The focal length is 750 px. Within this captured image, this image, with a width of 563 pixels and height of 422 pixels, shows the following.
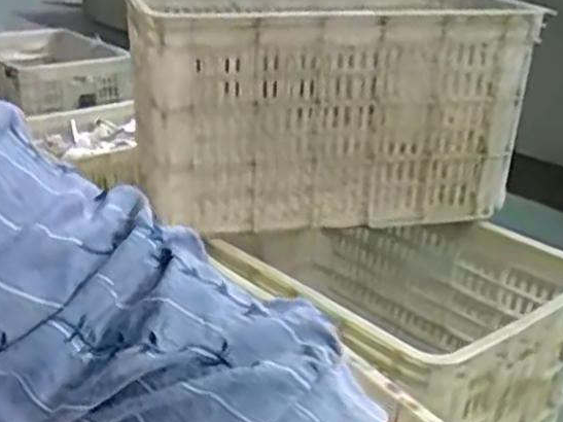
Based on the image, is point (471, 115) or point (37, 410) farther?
point (471, 115)

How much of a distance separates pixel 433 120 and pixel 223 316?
2.632 ft

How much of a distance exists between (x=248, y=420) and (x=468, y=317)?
92.5 centimetres

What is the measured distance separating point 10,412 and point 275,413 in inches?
3.55

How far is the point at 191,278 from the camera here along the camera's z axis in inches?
10.93

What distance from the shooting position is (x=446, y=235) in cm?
111.7

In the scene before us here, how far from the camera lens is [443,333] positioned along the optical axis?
3.779ft

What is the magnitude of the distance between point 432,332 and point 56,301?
3.235ft

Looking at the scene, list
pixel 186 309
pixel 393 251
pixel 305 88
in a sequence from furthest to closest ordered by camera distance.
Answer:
pixel 393 251 → pixel 305 88 → pixel 186 309

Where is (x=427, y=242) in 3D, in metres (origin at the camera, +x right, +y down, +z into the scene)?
(0.221, 0.048, 1.142)

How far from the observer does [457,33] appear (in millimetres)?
940

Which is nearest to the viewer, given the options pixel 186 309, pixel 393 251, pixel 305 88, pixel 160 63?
pixel 186 309

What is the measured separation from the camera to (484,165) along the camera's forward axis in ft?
3.453

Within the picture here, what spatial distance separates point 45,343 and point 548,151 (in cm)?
202.5

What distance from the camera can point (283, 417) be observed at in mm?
241

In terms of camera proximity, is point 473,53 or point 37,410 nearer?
point 37,410

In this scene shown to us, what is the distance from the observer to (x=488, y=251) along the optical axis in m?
1.056

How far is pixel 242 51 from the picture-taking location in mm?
848

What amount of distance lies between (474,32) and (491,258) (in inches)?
12.06

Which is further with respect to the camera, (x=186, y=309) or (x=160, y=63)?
(x=160, y=63)

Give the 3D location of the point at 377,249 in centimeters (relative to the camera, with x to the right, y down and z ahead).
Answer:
(15.4, 6.3, 121.1)

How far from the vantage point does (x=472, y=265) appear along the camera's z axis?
1.083 meters

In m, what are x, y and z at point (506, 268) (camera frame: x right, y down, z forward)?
(0.307, 0.079, 1.033)
